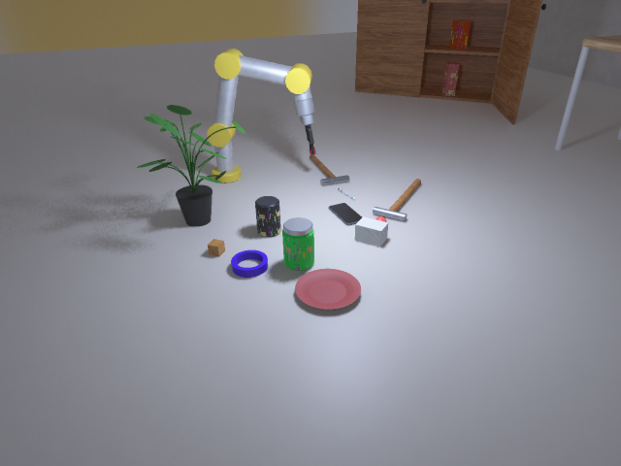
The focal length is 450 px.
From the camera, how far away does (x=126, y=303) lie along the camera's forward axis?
1.122 metres

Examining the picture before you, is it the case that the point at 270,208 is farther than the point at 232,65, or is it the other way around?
the point at 232,65

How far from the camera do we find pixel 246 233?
4.631 feet

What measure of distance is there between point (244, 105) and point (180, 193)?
58.01 inches

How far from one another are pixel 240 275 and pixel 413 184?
0.774 meters

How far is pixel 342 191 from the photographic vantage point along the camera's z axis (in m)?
1.655

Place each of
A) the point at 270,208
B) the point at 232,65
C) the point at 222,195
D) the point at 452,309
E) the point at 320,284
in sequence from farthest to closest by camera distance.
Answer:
the point at 222,195
the point at 232,65
the point at 270,208
the point at 320,284
the point at 452,309

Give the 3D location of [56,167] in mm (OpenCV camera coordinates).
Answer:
(-1081, -279, 1912)

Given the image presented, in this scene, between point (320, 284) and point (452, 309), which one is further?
point (320, 284)

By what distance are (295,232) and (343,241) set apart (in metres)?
0.239

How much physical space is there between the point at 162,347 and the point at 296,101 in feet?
3.245

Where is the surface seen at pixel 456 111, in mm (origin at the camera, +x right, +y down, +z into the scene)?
(836, -697, 2570)

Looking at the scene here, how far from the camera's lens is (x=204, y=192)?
1430 millimetres

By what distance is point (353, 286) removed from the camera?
114.8 centimetres

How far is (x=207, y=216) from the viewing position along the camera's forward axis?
1448 millimetres

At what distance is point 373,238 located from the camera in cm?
133.0

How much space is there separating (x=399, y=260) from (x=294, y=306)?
0.349 m

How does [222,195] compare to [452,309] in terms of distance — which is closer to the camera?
[452,309]

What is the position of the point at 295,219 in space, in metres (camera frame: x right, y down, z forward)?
(-0.041, -0.036, 1.223)

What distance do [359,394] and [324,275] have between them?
1.265 feet

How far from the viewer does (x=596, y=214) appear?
148.9 cm

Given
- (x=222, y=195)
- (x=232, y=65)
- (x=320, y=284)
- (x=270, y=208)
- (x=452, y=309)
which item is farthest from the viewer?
(x=222, y=195)

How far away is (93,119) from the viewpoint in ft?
8.269
